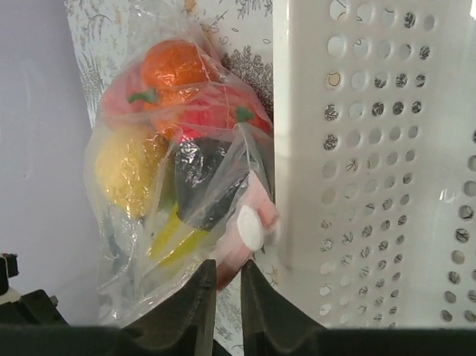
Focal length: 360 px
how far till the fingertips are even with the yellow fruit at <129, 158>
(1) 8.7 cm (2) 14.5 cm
(2)
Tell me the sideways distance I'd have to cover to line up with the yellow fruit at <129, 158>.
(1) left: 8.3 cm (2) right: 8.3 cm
(1)
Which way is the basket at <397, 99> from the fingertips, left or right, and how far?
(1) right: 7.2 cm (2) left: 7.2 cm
(1)
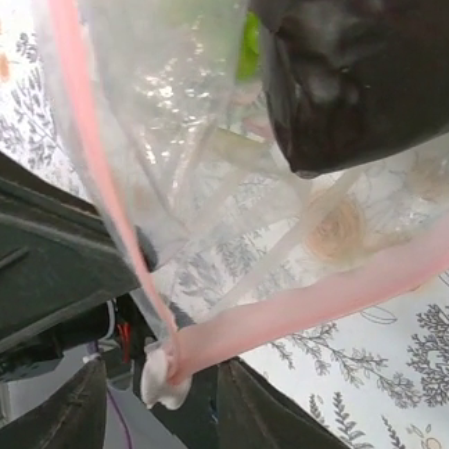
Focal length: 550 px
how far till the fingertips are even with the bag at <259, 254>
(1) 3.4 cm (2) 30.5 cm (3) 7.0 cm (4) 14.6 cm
(4)
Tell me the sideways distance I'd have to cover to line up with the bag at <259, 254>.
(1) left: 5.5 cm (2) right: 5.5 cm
(2)
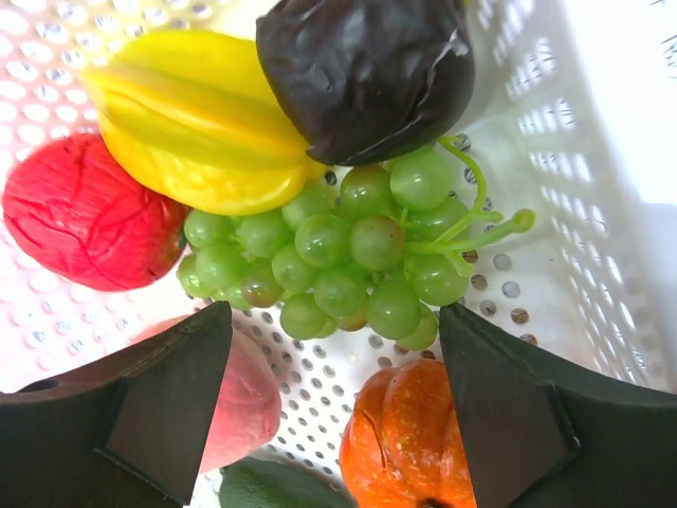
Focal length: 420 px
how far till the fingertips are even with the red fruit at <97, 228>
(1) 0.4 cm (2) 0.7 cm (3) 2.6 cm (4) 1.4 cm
(3)
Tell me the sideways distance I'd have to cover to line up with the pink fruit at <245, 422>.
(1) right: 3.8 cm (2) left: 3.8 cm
(2)
